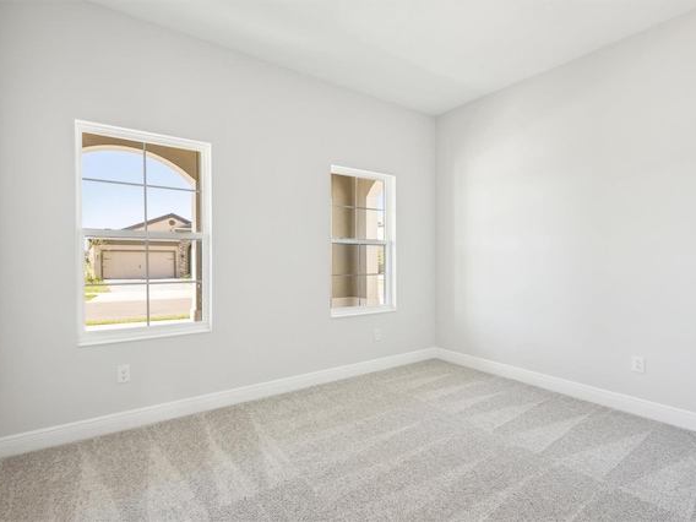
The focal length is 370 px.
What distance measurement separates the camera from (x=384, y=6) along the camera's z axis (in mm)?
2548

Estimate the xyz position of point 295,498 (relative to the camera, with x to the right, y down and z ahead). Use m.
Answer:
(-0.26, 1.18, 1.87)

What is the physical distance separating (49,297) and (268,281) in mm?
1482

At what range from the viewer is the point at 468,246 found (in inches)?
162

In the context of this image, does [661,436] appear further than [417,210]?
No

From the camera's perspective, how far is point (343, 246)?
4014 millimetres

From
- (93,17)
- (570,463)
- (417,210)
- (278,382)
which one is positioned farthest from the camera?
(417,210)

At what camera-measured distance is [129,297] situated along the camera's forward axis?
2796mm

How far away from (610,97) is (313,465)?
137 inches

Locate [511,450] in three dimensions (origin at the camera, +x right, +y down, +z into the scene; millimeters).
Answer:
(1014, 1174, 2295)

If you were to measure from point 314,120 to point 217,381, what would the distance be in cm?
245

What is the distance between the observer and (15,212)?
2329 millimetres

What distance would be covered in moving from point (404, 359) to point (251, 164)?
2609 millimetres

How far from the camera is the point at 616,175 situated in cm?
291

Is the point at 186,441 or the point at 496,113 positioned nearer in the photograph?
the point at 186,441

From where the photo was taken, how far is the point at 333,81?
3.61 meters

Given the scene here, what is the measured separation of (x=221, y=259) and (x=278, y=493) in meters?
1.77

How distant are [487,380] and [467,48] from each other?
2974mm

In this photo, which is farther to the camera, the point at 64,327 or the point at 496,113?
the point at 496,113

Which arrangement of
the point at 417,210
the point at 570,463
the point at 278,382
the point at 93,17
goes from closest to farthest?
the point at 570,463
the point at 93,17
the point at 278,382
the point at 417,210

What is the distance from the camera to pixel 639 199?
9.16ft

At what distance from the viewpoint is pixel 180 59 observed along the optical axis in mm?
2865

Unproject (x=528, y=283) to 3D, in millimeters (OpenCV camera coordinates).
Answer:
(1732, 218, 3545)
